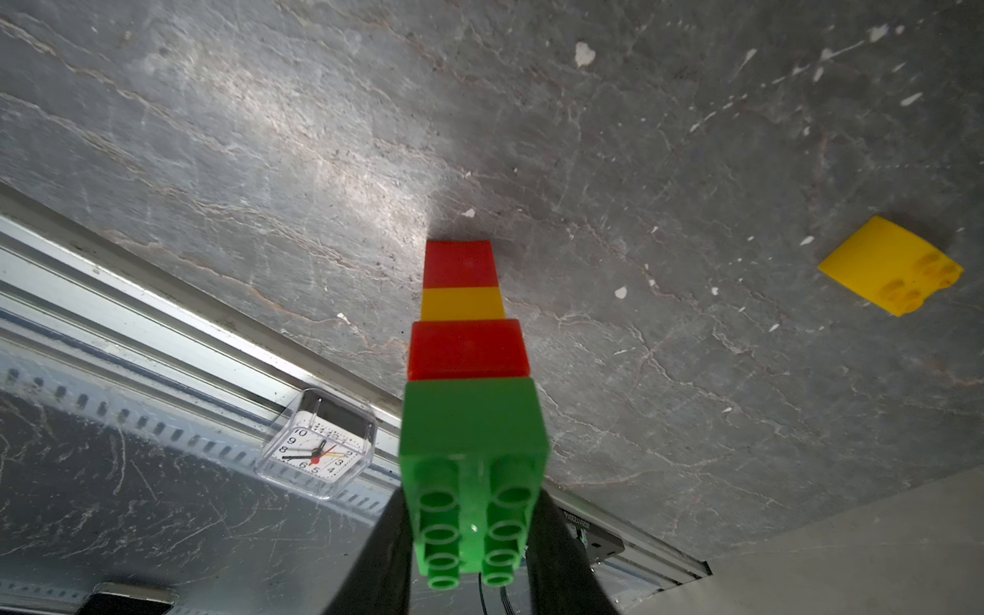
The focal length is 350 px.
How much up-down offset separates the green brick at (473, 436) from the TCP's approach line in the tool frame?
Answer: 3.2 cm up
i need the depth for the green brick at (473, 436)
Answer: 7.3 cm
